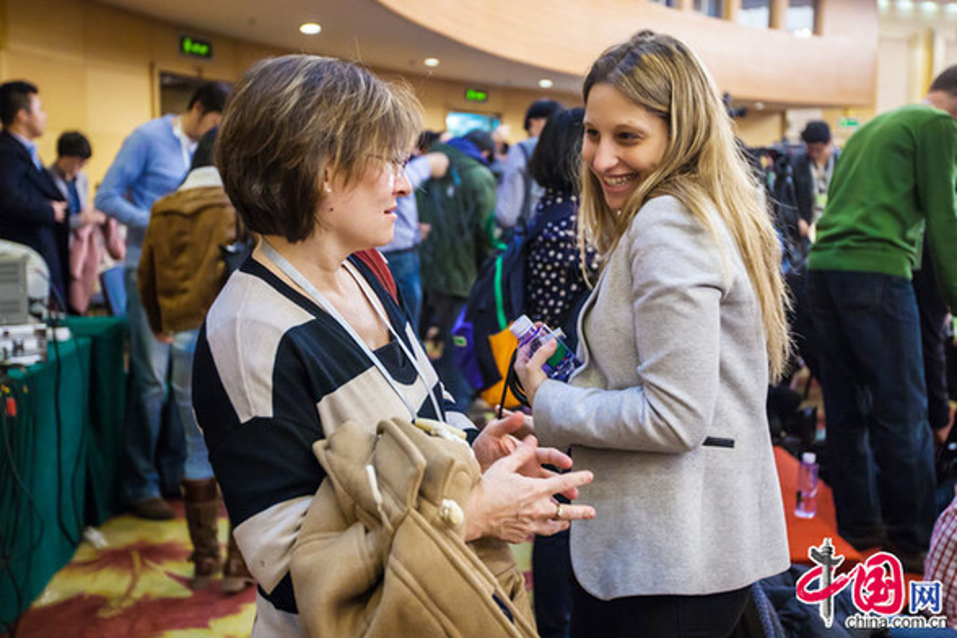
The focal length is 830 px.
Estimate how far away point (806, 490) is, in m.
3.469
